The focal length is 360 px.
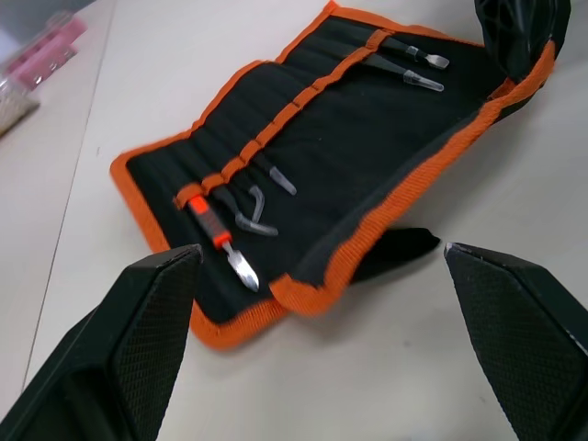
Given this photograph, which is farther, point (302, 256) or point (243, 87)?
point (243, 87)

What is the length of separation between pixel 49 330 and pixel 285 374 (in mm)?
153

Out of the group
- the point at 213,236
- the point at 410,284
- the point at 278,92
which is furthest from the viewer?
the point at 278,92

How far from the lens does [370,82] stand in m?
0.216

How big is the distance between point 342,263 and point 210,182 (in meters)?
0.110

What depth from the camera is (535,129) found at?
0.162 m

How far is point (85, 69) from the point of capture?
1.410 feet

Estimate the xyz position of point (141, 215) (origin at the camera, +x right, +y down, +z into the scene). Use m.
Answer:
(-0.087, -0.002, 0.207)

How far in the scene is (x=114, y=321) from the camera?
0.200ft

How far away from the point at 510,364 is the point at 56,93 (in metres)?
0.512

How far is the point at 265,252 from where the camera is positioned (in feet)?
0.582

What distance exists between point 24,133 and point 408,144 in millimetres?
420

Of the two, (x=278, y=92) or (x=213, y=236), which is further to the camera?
(x=278, y=92)

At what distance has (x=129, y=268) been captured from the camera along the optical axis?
7.4 cm

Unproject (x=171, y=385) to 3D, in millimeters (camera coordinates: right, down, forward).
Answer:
(-27, 37, 81)

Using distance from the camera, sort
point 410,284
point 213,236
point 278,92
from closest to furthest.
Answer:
point 410,284 → point 213,236 → point 278,92

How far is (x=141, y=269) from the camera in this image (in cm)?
7.4

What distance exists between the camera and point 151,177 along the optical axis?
0.228m

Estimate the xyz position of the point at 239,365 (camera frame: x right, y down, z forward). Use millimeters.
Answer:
(-23, 61, 152)

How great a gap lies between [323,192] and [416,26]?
0.130 metres

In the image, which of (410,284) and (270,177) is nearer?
(410,284)

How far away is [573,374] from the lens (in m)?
0.057
